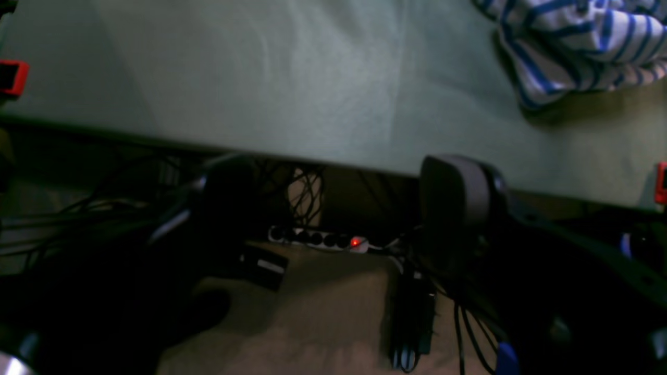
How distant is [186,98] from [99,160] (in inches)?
40.42

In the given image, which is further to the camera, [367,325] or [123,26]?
[367,325]

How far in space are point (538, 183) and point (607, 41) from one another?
0.11 meters

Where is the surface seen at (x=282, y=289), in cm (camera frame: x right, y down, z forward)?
(-19.4, 33.9, 96.6)

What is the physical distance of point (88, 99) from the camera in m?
0.23

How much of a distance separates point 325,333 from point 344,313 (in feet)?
0.30

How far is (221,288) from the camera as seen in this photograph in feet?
3.17

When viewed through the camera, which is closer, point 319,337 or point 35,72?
point 35,72

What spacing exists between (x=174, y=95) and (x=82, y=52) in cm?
8.7

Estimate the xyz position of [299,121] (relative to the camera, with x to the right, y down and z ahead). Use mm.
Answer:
(-31, -54, 222)

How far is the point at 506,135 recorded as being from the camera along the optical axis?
0.714ft

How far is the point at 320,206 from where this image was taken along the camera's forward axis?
923 mm

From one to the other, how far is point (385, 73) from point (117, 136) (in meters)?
0.22

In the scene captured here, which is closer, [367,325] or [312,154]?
[312,154]

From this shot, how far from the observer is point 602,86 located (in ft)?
0.68

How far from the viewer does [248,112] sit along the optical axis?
0.733 ft

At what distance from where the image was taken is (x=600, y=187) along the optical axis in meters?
0.21

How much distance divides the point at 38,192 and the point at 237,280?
2.499 feet

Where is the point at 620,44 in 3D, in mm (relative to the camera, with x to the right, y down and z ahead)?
(196, -102, 192)

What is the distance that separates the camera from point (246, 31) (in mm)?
225

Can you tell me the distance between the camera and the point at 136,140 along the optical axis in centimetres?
22.8
